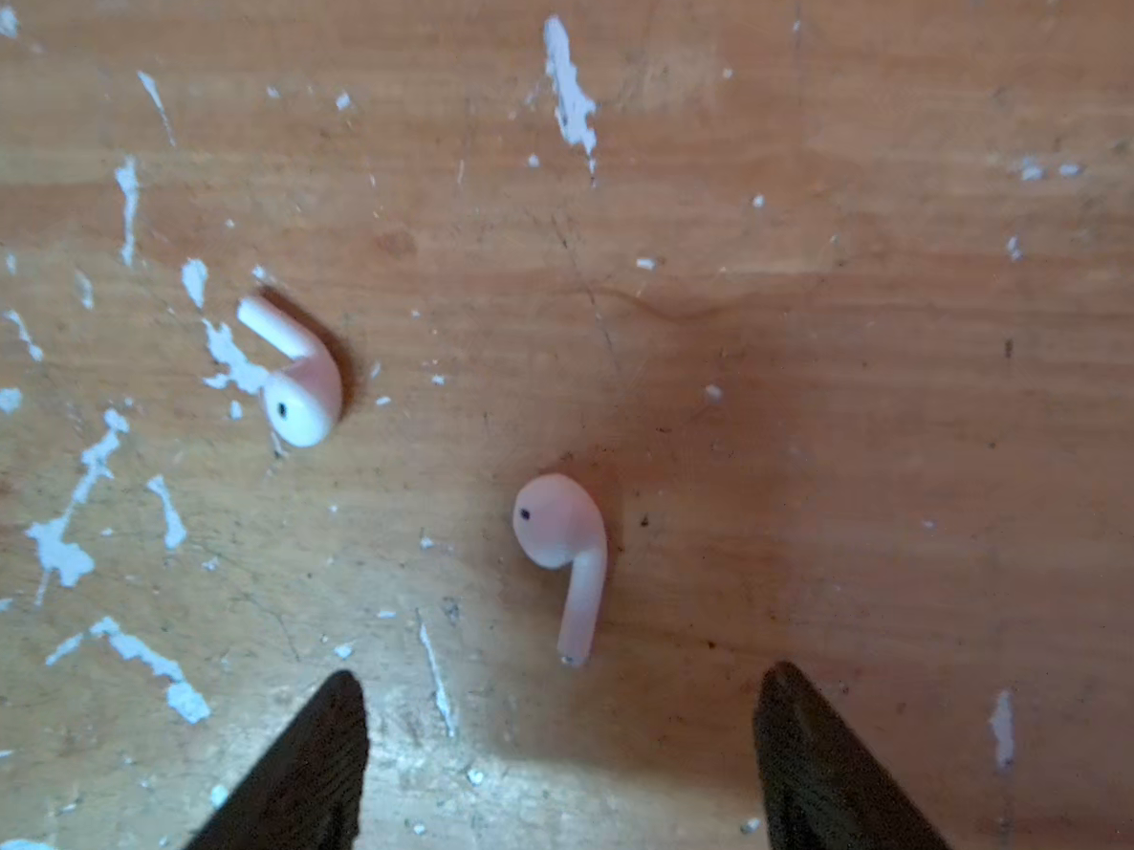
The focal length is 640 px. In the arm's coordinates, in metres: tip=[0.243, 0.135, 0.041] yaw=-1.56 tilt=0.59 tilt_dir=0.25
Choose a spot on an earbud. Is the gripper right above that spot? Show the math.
Earbud: at (558, 524)
Where the gripper would land: (582, 631)
Error right in the image ~ -0.004 m
Error up in the image ~ 0.020 m
Image right, in the arm's axes = (cos(yaw), sin(yaw)) = (cos(-1.56), sin(-1.56)) = (0.011, -1.000)
Image up, in the arm's axes = (-sin(yaw), cos(yaw)) = (1.000, 0.011)
Move = error right * image right + error up * image up = -0.004 * (0.011, -1.000) + 0.020 * (1.000, 0.011) = (0.020, 0.004) m
Goal = tip + move = (0.243, 0.135) + (0.020, 0.004) = (0.263, 0.139) m
Length of the move = sqrt(0.020**2 + 0.004**2) = 0.02040 m
Lined up (within 0.02 m)? 0.02040 >= 0.02, so no
